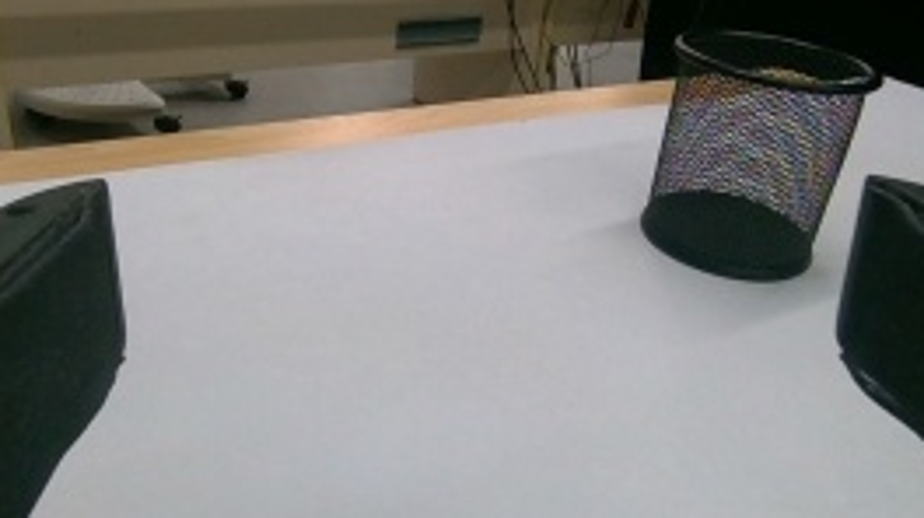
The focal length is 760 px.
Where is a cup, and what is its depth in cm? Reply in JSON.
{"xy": [768, 92], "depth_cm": 32.0}
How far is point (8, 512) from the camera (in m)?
0.068
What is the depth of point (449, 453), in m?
0.246
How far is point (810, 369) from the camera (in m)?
0.297
